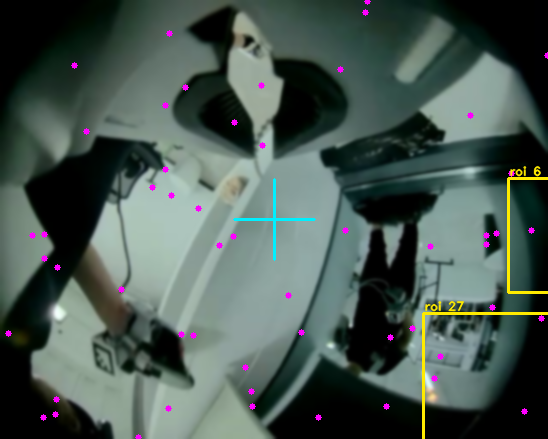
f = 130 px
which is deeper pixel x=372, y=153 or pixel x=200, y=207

Pixel x=200, y=207, by depth.

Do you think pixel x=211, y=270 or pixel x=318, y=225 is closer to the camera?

Pixel x=211, y=270, by the look of it.

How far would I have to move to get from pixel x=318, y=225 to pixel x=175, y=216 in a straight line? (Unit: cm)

It's about 248.7 centimetres.

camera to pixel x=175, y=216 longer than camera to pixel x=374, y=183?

yes

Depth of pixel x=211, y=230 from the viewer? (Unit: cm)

Roughly 96.9 centimetres.

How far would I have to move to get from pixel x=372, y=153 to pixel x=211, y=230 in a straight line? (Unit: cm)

roughly 105.0 centimetres

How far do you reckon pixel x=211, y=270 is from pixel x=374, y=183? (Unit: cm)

Around 58.6 centimetres, point to point.

